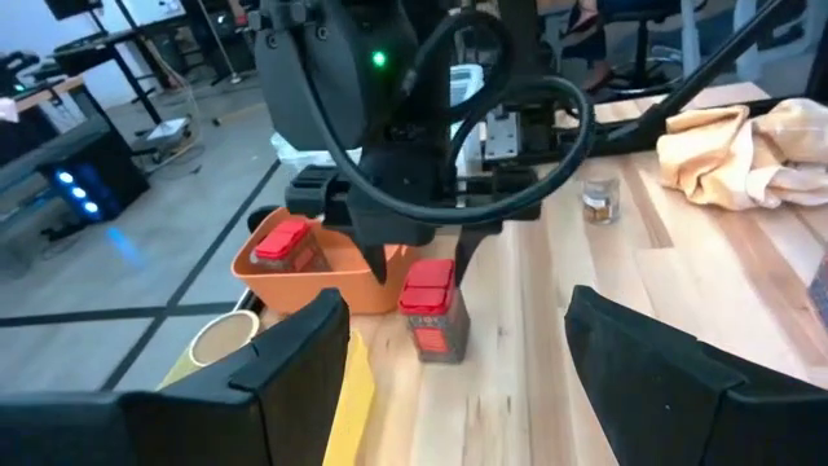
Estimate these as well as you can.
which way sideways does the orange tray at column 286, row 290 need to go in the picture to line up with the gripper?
right

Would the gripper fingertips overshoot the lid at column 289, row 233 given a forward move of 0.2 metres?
no

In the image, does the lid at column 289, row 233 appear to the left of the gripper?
yes

